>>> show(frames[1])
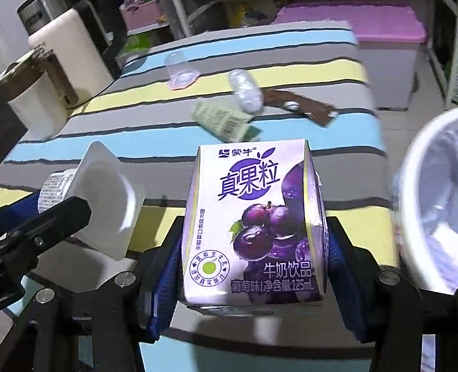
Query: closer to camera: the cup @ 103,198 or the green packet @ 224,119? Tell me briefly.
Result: the cup
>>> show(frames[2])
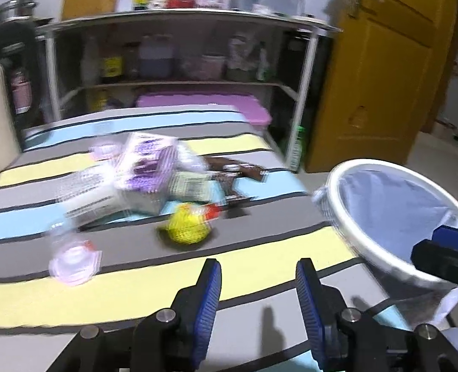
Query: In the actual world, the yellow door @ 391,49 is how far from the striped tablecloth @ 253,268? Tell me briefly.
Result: Close to 128.7 cm.
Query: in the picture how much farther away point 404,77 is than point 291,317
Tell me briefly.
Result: 90.0 cm more distance.
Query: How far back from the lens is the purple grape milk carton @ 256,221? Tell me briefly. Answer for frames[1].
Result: Maybe 10.4 cm.
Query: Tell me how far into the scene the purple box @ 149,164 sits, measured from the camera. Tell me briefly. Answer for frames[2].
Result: Roughly 23.7 cm from the viewpoint.
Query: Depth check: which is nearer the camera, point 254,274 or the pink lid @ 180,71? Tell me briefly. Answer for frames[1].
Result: Looks like point 254,274.
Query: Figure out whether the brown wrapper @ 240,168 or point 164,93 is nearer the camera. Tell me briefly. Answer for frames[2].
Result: The brown wrapper @ 240,168 is closer to the camera.
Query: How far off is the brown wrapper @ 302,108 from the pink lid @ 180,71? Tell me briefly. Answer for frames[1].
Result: Best guess: 18.9 cm.
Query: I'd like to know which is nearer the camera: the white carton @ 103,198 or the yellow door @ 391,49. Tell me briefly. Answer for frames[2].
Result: The white carton is closer to the camera.
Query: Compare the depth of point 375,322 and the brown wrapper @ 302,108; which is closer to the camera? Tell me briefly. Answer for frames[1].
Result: Point 375,322 is nearer the lens.
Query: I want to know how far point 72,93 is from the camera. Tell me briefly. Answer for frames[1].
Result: 39.0 cm, roughly.
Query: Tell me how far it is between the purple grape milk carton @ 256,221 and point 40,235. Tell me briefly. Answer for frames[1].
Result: Estimated: 10.9 cm.
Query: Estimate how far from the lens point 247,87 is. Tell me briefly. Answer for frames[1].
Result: About 28.3 cm from the camera.
